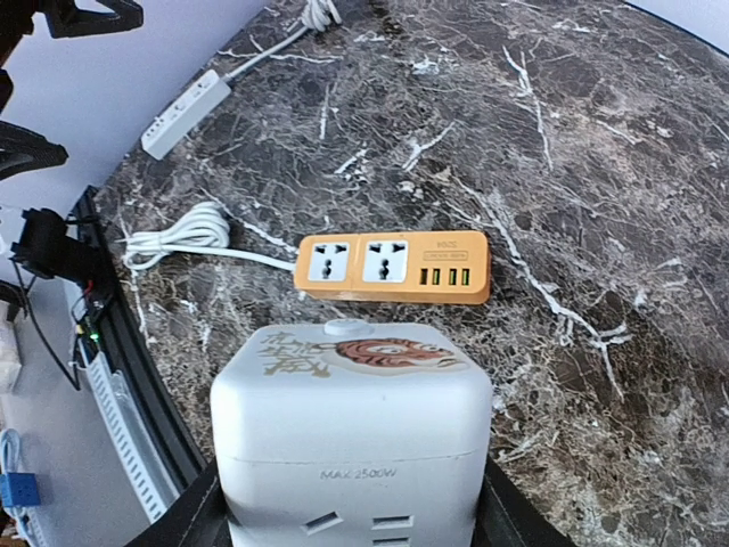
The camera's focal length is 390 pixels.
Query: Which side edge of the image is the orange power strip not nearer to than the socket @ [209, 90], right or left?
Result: left
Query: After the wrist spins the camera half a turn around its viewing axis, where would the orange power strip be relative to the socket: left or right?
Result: left
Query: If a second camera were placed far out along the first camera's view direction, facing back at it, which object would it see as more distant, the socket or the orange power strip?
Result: the orange power strip
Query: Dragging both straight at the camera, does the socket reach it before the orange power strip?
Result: no
